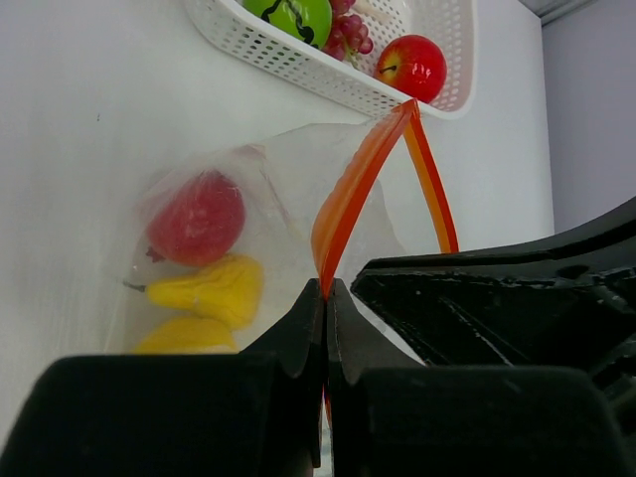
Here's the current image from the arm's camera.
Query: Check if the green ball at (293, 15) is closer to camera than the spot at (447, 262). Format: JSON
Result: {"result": false}
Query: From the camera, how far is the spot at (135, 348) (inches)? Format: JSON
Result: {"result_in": 11.2}
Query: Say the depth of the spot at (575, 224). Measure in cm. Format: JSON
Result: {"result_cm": 72.5}
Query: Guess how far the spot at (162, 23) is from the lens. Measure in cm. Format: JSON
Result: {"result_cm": 34.2}
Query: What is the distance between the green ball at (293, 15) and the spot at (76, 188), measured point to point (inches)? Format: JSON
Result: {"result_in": 8.9}
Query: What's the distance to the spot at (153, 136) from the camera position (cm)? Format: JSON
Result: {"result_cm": 32.8}
